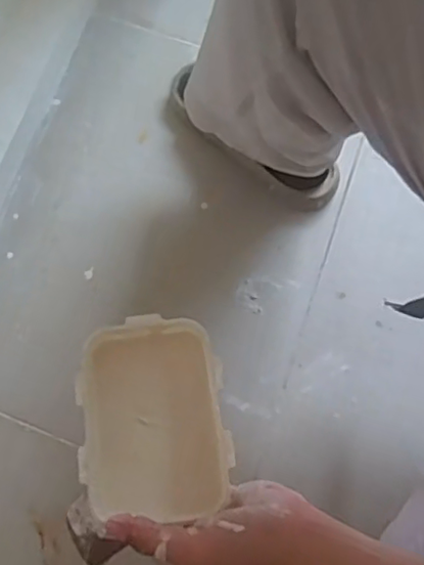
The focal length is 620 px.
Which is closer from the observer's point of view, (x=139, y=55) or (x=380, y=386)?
(x=380, y=386)

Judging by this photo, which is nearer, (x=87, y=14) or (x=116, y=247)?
(x=116, y=247)

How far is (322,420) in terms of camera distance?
79.2 centimetres

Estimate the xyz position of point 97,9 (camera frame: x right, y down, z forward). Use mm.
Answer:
(-181, -432, 932)

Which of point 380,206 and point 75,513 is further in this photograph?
point 380,206

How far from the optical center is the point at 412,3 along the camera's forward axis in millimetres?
383

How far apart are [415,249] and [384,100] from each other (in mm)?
429

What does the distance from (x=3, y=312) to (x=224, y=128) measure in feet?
1.227

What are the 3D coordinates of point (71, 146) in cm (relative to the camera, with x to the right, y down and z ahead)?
(-20.4, -19.6, 86.4)

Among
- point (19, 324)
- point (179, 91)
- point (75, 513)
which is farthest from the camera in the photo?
point (179, 91)

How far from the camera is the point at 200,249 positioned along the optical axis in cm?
84.4

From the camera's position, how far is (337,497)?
753 millimetres

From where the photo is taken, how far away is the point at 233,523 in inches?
16.25

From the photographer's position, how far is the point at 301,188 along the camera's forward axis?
32.90 inches

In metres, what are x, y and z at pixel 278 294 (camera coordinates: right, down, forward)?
(0.086, 0.013, 0.829)

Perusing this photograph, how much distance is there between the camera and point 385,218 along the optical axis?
84.0 cm

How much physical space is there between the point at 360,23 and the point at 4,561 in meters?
0.682

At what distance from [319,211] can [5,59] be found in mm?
477

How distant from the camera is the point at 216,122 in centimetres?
71.6

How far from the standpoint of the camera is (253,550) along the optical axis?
41.2cm

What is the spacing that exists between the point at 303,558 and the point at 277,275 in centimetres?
45.9

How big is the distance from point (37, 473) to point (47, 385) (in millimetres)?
104

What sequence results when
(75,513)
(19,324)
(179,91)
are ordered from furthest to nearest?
(179,91)
(19,324)
(75,513)
